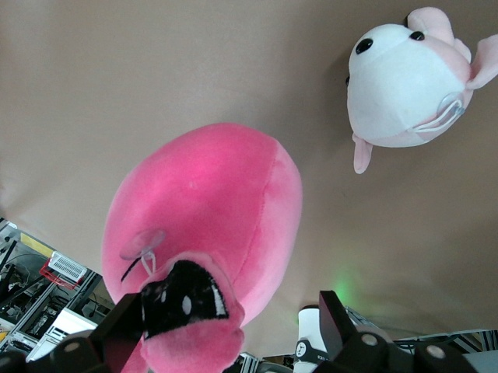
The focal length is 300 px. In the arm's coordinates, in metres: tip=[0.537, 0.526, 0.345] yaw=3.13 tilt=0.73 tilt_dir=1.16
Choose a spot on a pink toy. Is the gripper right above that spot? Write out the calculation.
Pink toy: pixel (203, 219)
Going straight down, the gripper lands at: (235, 285)
Error right in the image ≈ -0.028 m
Error up in the image ≈ 0.021 m
Image right, in the arm's axes = (cos(yaw), sin(yaw)) = (cos(3.13), sin(3.13)) = (-1.000, 0.012)
Image up, in the arm's axes = (-sin(yaw), cos(yaw)) = (-0.012, -1.000)
Move = error right × image right + error up × image up = -0.028 × (-1.000, 0.012) + 0.021 × (-0.012, -1.000) = (0.028, -0.021) m
Goal = tip + move = (0.537, 0.526) + (0.028, -0.021) = (0.565, 0.505) m
Length of the move = √(0.028² + (-0.021)²) = 0.035 m
Lined up (within 0.02 m)? 0.035 ≥ 0.02, so no
